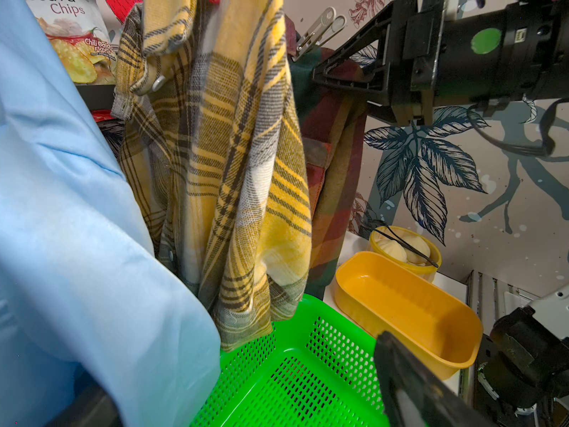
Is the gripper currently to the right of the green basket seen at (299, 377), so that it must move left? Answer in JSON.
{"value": false}

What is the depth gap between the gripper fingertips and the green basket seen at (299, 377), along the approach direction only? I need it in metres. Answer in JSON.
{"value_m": 0.172}

